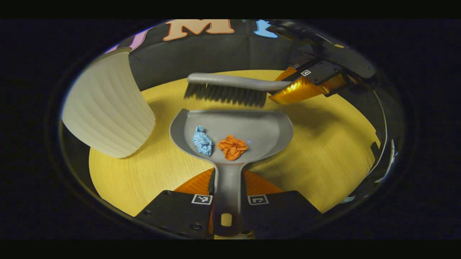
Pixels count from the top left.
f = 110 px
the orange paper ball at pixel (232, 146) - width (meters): 0.038
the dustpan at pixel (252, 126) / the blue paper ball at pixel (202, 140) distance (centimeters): 10.0
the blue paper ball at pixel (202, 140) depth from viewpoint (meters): 0.191
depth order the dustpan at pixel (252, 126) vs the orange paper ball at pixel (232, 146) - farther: dustpan
